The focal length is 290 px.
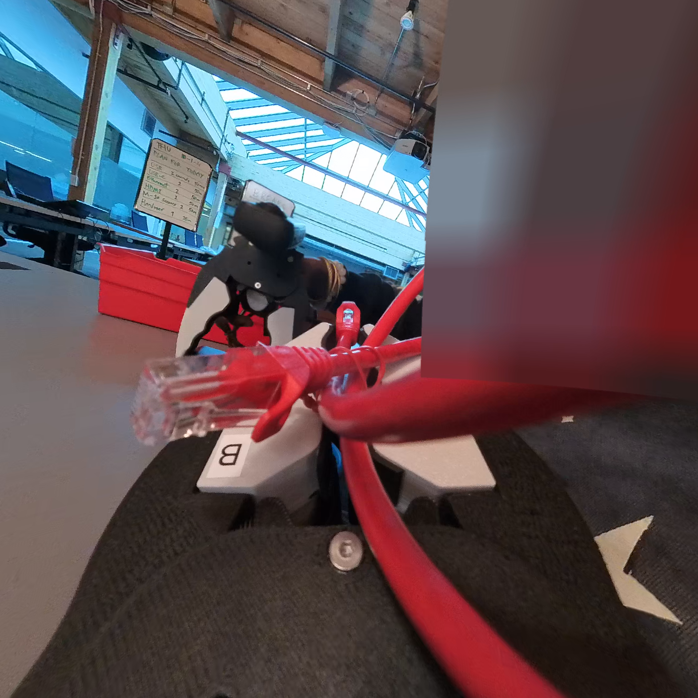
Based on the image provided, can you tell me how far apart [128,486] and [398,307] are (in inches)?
7.31

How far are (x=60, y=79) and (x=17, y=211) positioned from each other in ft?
13.815

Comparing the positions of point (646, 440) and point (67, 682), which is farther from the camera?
point (646, 440)

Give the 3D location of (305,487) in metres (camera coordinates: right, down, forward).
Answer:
(-0.010, 0.033, 0.071)

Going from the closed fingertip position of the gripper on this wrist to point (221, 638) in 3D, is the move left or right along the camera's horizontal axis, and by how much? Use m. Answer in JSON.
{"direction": "left", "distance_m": 0.017}

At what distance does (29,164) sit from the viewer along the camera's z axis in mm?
4036

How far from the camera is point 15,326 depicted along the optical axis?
0.317 m

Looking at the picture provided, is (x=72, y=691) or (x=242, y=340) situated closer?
(x=72, y=691)

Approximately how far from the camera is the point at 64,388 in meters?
0.242

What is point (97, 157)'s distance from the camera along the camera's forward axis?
142.79 inches

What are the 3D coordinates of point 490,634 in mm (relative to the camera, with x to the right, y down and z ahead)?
(20, 39, 40)

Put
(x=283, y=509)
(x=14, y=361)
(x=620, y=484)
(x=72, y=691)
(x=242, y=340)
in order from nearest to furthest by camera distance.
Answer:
(x=72, y=691) < (x=283, y=509) < (x=620, y=484) < (x=14, y=361) < (x=242, y=340)

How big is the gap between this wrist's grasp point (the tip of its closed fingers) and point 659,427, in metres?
0.164

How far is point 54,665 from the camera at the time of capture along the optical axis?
41 millimetres

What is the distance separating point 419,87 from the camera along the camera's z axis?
3414mm

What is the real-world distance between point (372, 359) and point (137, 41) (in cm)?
580.2

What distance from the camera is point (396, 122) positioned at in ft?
12.759

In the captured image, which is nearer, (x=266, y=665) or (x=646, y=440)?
(x=266, y=665)

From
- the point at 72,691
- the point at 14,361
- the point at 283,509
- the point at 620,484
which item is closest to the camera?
the point at 72,691

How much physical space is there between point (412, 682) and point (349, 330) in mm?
99

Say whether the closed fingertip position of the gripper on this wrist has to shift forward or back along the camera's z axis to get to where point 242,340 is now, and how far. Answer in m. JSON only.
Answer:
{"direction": "forward", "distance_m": 0.324}

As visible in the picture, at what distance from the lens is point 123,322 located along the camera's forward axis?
0.450m

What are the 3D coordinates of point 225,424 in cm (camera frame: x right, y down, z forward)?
(-2.6, 1.6, 6.2)

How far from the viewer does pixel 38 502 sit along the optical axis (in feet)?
0.477

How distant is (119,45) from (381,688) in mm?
5646

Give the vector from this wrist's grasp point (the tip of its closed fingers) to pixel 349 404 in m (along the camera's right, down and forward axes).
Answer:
(0.001, 0.021, -0.085)

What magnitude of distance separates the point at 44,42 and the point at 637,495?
6.882 meters
